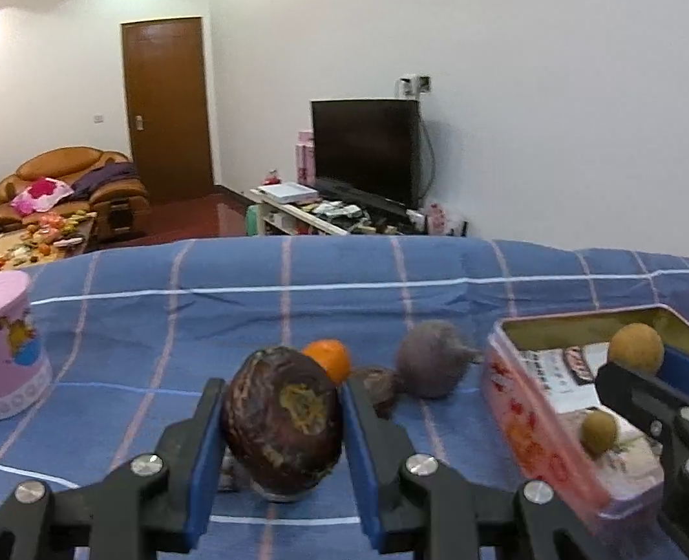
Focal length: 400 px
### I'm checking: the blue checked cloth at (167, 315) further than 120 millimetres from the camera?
yes

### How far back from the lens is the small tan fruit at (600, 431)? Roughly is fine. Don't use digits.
one hundred eighty-six millimetres

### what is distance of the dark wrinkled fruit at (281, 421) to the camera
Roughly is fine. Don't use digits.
ninety-six millimetres

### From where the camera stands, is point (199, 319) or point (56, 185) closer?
point (199, 319)

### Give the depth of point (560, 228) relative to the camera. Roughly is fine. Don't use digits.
one thousand one hundred seventy-six millimetres

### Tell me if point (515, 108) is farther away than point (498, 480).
yes

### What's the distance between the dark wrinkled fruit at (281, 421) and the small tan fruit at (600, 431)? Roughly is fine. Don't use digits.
one hundred ninety-nine millimetres

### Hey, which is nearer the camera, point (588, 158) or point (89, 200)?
point (588, 158)

